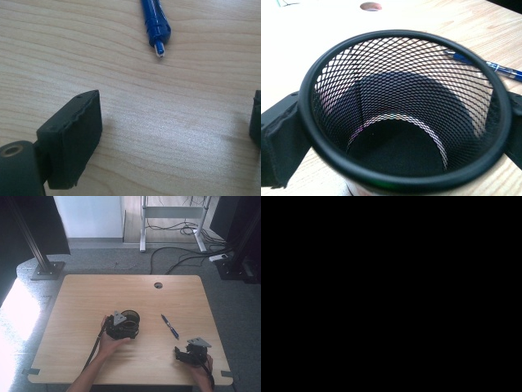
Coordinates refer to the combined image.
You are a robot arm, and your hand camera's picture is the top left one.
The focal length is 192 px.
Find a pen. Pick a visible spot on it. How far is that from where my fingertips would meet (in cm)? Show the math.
Where the fingertips would meet: at (174, 101), depth ≈ 11.2 cm
Pen: at (153, 18), depth ≈ 13.1 cm
Ahead = object depth - fingertip depth = 13.1 - 11.2 = 1.9 cm
Right of the fingertips ≈ -1.3 cm
Down from the fingertips ≈ -5.6 cm
Distance = √(ahead² + right² + down²) = √(1.9² + (-1.3)² + (-5.6)²) = 6.1 cm
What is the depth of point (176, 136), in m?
0.102
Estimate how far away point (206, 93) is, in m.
0.114
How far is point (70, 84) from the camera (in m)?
0.117
